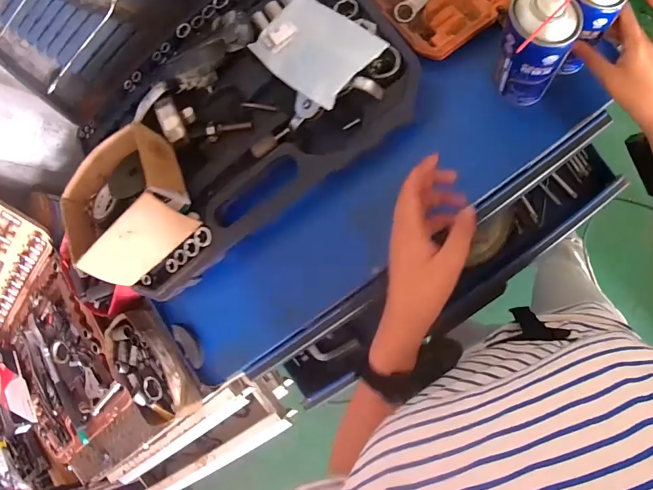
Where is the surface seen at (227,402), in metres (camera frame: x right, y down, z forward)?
(-0.202, 0.306, 0.763)

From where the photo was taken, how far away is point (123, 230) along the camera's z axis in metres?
0.43

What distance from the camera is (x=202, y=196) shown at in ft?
1.62

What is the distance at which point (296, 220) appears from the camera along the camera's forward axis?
1.675 feet

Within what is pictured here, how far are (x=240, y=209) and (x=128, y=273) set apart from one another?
0.18 m

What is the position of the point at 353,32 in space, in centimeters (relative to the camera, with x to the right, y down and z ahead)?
(2.2, -23.3, 41.7)

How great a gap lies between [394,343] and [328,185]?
0.746 feet

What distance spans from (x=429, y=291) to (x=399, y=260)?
0.04 meters

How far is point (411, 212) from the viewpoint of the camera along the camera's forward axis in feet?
1.08

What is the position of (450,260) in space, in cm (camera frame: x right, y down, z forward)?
(10.0, 1.3, 32.7)

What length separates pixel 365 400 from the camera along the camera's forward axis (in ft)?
1.22

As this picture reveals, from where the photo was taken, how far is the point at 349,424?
1.241 feet

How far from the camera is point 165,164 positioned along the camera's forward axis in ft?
1.50

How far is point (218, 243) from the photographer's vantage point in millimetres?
486

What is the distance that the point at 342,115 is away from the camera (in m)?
0.48

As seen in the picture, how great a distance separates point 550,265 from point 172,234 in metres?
0.73
